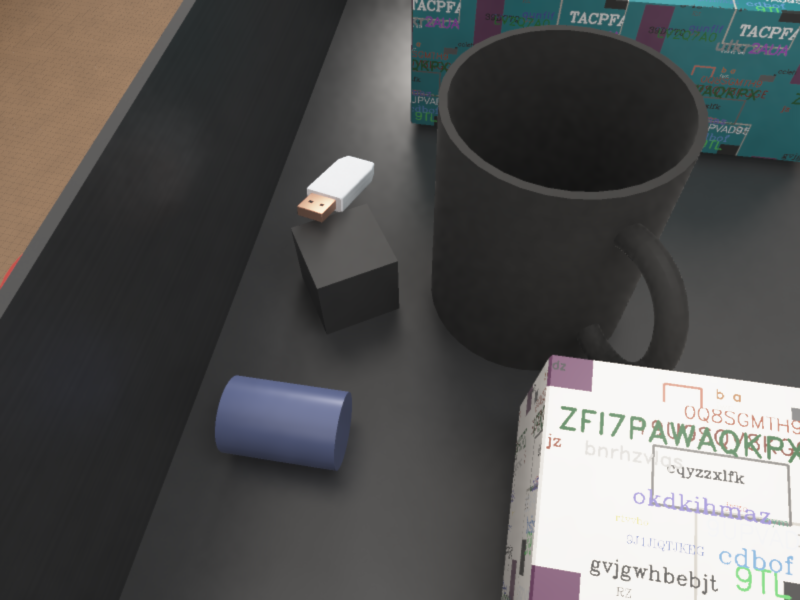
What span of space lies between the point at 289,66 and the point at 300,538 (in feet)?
0.745

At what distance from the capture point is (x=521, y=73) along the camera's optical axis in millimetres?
247

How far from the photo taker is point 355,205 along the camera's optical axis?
326 millimetres

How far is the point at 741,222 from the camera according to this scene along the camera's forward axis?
12.41 inches

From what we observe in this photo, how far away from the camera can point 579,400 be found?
0.172m

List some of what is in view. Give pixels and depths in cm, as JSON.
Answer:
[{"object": "mug", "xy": [550, 244], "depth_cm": 20.5}]

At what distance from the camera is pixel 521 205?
0.640 feet

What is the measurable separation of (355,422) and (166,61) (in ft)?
0.482

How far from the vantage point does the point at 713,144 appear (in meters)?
0.332

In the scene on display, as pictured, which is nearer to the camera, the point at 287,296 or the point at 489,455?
the point at 489,455

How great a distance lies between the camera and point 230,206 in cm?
27.7

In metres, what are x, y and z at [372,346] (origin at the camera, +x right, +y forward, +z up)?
(-0.012, 0.279, -0.020)

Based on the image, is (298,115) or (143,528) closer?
(143,528)

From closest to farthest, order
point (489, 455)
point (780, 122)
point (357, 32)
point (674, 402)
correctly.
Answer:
1. point (674, 402)
2. point (489, 455)
3. point (780, 122)
4. point (357, 32)

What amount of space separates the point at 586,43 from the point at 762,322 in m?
0.144

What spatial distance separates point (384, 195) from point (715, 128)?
16.9 centimetres

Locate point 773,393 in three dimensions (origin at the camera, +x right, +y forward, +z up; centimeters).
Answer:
(9.8, 17.0, -2.4)

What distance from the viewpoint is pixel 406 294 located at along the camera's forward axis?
11.59 inches
